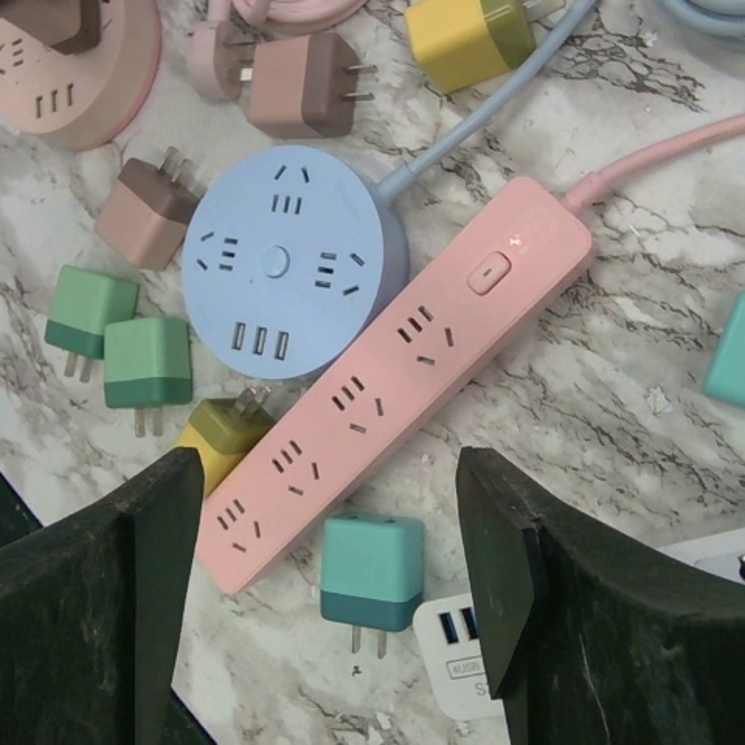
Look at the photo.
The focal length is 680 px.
Question: What is the 3D position of the long pink power strip relative to the camera, given as x, y, z in inches with axes x right, y down, z forward?
Answer: (0.6, 0.1, 11.2)

Question: Taking the camera as the origin, where is the teal plug? Express it as x, y, z in inches along x right, y down, z forward.
Answer: (0.2, 3.3, 11.4)

Question: From the gripper camera's point of view, where exactly is the round blue hub? Please answer with x, y, z in inches using the axes x right, y down, z forward.
Answer: (-1.4, -2.0, 12.1)

